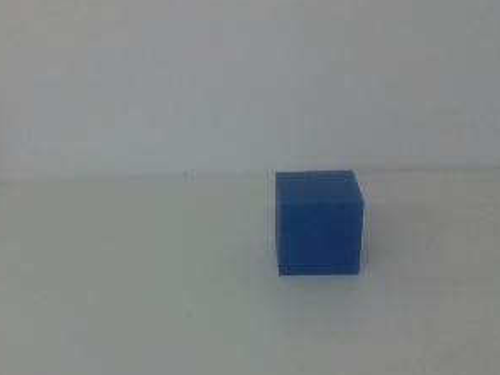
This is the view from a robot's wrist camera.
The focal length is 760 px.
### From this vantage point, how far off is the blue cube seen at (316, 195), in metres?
0.459 metres.

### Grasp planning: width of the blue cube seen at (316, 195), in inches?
2.0 inches.

